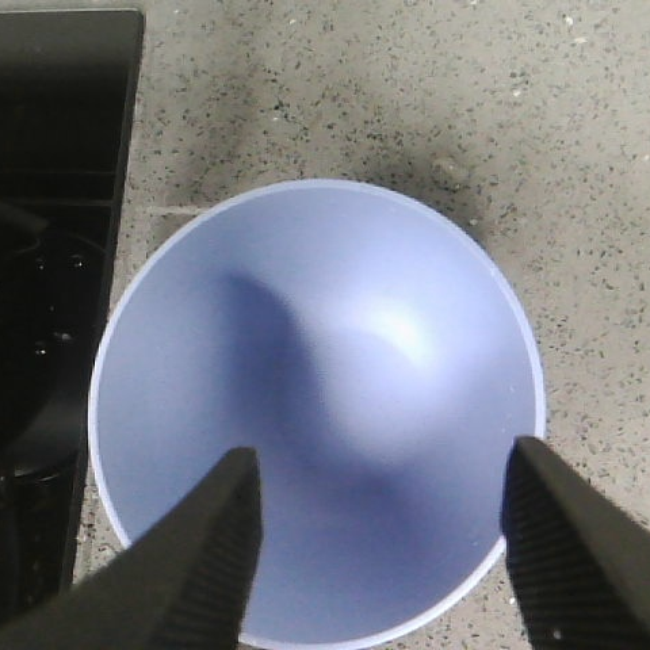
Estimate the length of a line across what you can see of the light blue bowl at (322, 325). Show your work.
Real span ≈ 14.7 cm
Opposite edges: (144, 266), (499, 555)
Span in pixels = √((499 - 144)² + (555 - 266)²) = 458 px
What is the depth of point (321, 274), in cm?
26.4
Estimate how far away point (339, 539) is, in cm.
25.6
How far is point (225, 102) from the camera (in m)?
0.316
